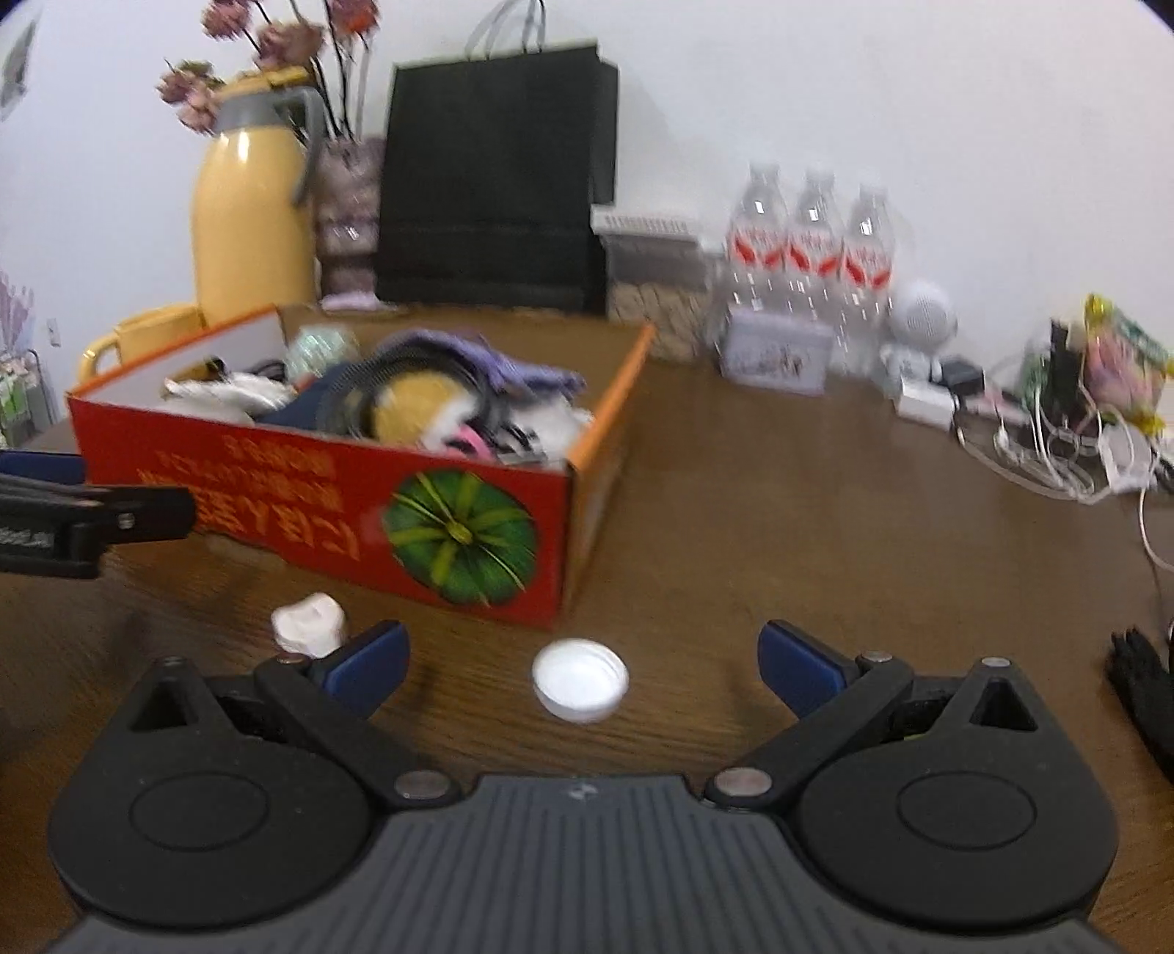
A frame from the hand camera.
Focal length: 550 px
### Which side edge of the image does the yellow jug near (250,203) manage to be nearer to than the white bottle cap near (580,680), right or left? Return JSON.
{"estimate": "left"}

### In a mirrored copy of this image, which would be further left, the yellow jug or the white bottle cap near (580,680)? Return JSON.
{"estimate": "the white bottle cap"}

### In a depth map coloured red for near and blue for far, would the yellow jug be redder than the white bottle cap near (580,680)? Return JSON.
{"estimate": "no"}

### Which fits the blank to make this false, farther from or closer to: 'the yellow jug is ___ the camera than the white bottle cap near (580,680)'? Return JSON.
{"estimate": "closer to"}

